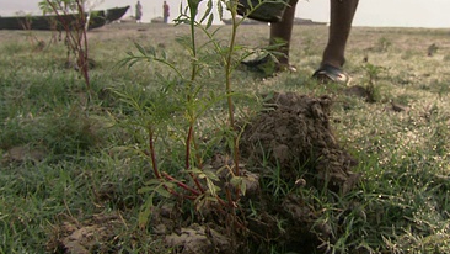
As far as I can tell, the sandal seen at (268, 65) is 1.68 meters from the camera.
